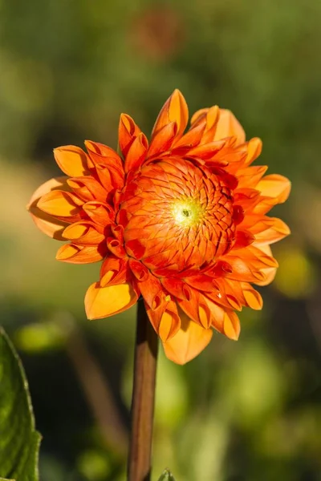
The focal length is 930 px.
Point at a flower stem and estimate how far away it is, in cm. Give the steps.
Pixel: (142, 398)
Endpoints: (139, 480), (142, 302)
Size in the image = √((142 − 139)² + (480 − 302)²) = 178 px
Physical size ≈ 6.4 cm
Depth = focal length × physical size ÷ size in the image = 930 × 6.4 ÷ 178 = 33.4 cm
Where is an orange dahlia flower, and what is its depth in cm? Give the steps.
Pixel: (170, 222)
Endpoints: (59, 147), (262, 301)
Size in the image = √((262 − 59)² + (301 − 147)²) = 255 px
Physical size ≈ 9.4 cm
Depth = focal length × physical size ÷ size in the image = 930 × 9.4 ÷ 255 = 34.3 cm
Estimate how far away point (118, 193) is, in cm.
33.9
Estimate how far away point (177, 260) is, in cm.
33.8
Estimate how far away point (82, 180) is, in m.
0.332
